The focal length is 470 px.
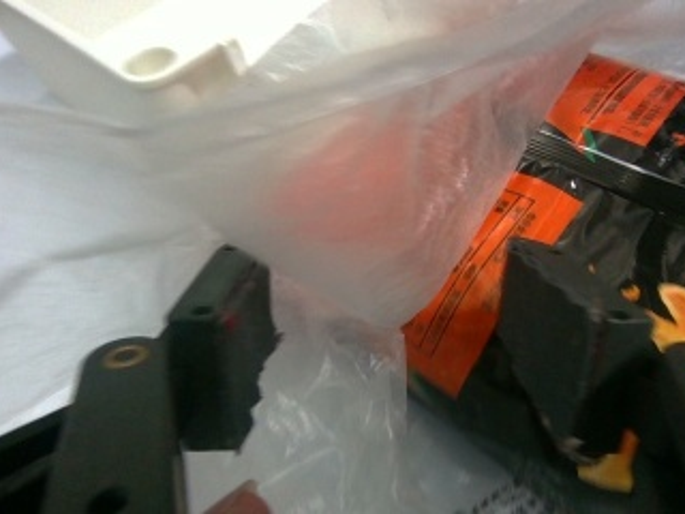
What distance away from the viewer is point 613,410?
0.231 feet

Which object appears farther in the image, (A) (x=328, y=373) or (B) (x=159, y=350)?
(A) (x=328, y=373)

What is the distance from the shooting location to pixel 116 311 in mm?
190

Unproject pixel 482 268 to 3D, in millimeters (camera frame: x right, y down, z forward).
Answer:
(39, 3, 130)

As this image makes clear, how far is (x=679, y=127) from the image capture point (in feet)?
0.409

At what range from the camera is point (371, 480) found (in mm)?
145

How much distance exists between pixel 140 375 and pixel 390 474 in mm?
103

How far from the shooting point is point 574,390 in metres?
0.071

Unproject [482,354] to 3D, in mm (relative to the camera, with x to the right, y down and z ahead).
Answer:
(37, 26, 124)

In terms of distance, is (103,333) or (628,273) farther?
(103,333)

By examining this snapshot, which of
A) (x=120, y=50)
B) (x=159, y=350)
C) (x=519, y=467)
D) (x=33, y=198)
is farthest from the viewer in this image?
(x=120, y=50)

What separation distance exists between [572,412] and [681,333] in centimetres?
4.9

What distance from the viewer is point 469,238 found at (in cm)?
13.6

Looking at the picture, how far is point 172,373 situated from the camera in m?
0.073

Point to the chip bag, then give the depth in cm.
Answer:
(489, 290), 12.2 cm

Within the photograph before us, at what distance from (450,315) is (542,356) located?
5.1 cm

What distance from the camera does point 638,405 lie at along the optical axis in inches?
2.63

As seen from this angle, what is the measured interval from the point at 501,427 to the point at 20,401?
6.71 inches
